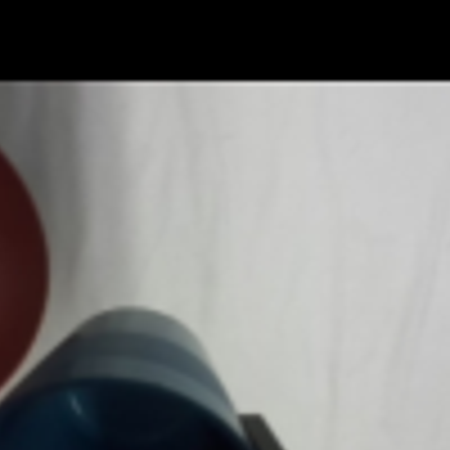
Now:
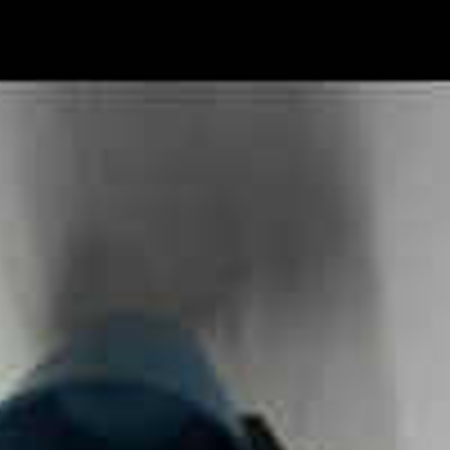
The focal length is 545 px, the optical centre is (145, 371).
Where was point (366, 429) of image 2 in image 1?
out of view
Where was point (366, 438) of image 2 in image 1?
out of view
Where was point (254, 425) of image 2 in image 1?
on the gripper
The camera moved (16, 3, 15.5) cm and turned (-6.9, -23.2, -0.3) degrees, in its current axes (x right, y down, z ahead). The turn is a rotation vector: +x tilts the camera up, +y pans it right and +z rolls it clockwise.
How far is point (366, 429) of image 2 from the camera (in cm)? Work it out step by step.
In image 1: out of view, so can't triangulate
Depth ≈ 24.5 cm
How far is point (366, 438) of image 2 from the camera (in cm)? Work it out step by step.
In image 1: out of view, so can't triangulate
Depth ≈ 24.7 cm
